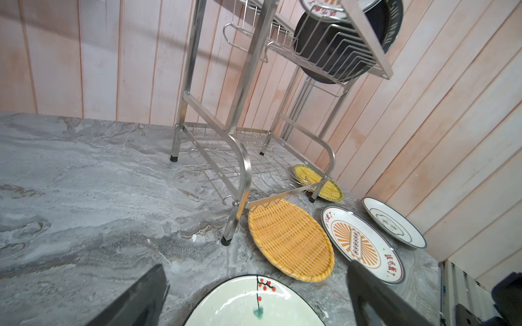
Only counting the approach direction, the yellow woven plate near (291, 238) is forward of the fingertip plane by 20.1 centimeters.
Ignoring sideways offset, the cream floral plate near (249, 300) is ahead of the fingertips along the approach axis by 7.7 centimeters.
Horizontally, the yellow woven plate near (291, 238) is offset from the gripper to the right.
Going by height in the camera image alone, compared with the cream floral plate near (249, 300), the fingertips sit higher.
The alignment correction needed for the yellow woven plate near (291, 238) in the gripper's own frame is 7.3 centimeters right and 18.8 centimeters down.
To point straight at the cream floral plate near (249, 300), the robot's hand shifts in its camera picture down.
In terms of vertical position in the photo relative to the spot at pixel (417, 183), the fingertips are further down.
